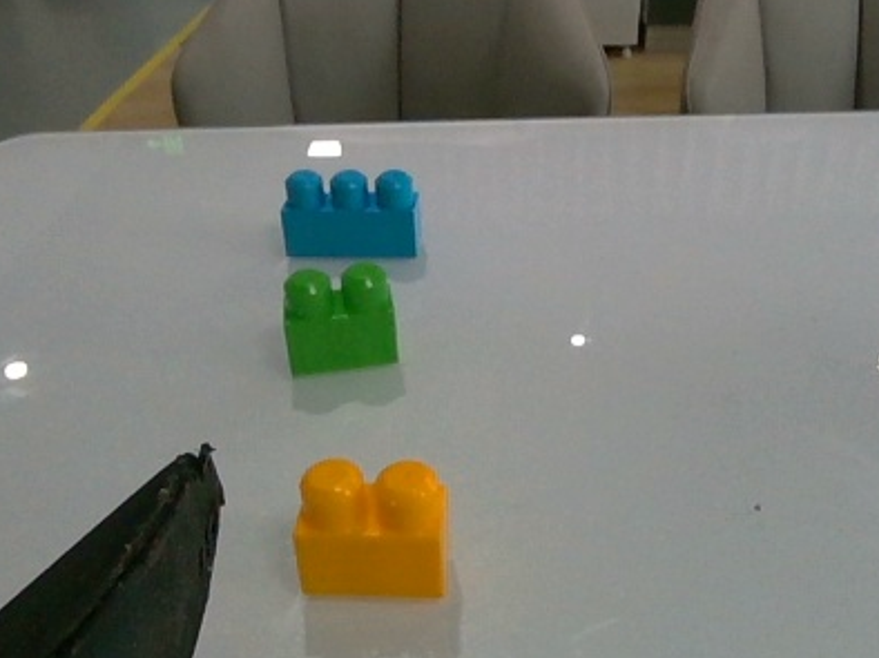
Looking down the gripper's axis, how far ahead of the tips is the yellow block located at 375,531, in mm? 184 mm
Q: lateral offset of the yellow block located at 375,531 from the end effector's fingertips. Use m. Left 0.050 m
